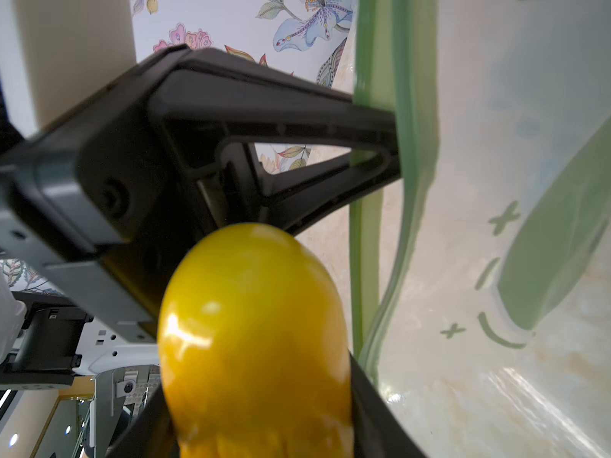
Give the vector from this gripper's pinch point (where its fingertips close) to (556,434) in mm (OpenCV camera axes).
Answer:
(172, 76, 96)

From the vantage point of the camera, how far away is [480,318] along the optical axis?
9.36 inches

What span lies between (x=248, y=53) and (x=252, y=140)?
54.1 centimetres

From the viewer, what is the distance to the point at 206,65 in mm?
72

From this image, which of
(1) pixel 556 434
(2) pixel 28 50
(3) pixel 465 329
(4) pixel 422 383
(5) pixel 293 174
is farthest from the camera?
(4) pixel 422 383

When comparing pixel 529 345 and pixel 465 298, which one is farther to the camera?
pixel 465 298

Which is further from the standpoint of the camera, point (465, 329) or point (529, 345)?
point (465, 329)

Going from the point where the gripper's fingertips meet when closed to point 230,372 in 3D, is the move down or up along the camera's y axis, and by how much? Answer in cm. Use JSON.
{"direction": "up", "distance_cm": 1.8}

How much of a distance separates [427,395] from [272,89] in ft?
0.99

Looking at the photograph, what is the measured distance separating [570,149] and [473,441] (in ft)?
0.72

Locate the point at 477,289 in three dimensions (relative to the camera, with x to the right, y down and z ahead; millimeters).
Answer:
(145, 48, 241)

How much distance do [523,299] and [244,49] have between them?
21.88 inches

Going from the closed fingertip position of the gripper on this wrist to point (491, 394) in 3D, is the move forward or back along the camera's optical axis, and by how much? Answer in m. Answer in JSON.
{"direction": "forward", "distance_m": 0.129}

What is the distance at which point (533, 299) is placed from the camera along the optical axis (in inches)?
8.19

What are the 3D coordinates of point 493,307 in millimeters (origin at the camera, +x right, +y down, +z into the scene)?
(149, 58, 230)

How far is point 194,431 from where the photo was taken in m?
0.06

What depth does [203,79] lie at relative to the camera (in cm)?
6.8

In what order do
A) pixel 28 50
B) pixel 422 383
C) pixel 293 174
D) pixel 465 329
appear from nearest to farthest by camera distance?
pixel 28 50 → pixel 293 174 → pixel 465 329 → pixel 422 383

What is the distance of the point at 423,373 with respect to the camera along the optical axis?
277 millimetres

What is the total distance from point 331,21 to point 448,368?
590 millimetres

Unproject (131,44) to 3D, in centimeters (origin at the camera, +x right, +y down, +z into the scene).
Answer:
(-5.9, -5.9, 7.8)

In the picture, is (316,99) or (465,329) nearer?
(316,99)

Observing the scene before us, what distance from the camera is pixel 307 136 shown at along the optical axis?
7.2cm

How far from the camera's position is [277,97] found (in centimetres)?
6.9

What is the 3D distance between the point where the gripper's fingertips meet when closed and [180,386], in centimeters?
4.5

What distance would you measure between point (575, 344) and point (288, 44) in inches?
22.68

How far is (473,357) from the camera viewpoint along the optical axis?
0.24m
